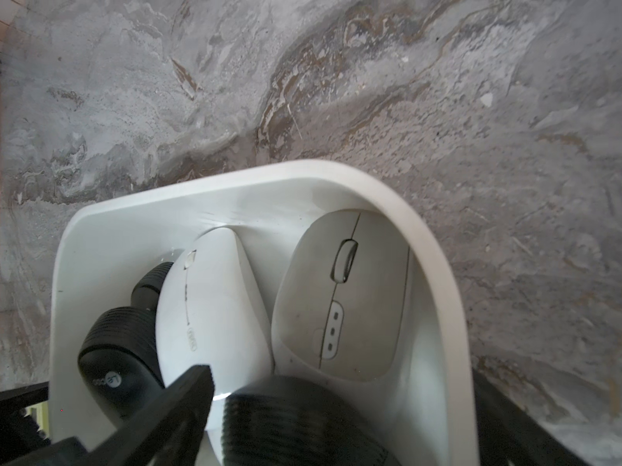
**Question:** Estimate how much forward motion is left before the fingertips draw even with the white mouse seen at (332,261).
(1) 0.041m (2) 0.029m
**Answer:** (2) 0.029m

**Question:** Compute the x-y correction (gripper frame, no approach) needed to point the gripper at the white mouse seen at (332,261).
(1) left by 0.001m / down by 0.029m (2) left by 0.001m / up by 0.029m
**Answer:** (2) left by 0.001m / up by 0.029m

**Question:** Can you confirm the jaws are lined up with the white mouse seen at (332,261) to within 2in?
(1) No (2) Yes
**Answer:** (2) Yes

